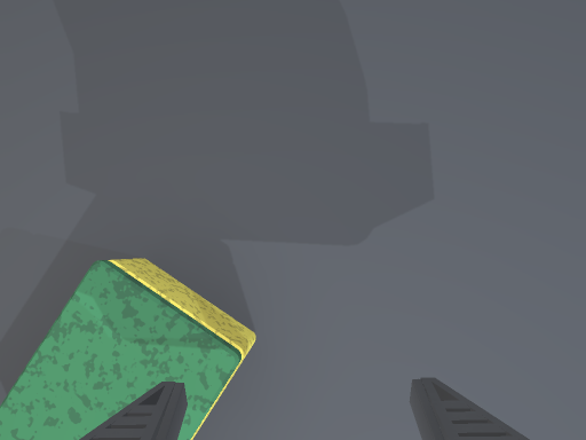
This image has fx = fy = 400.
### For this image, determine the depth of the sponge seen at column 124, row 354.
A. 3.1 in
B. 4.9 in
B

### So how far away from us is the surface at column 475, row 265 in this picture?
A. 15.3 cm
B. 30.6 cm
A

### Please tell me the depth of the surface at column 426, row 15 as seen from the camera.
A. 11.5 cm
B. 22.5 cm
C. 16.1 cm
C

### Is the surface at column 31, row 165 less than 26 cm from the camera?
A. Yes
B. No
A

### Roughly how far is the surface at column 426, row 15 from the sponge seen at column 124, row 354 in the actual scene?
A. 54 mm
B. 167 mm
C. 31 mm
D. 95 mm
B

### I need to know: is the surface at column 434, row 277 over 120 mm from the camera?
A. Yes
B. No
A

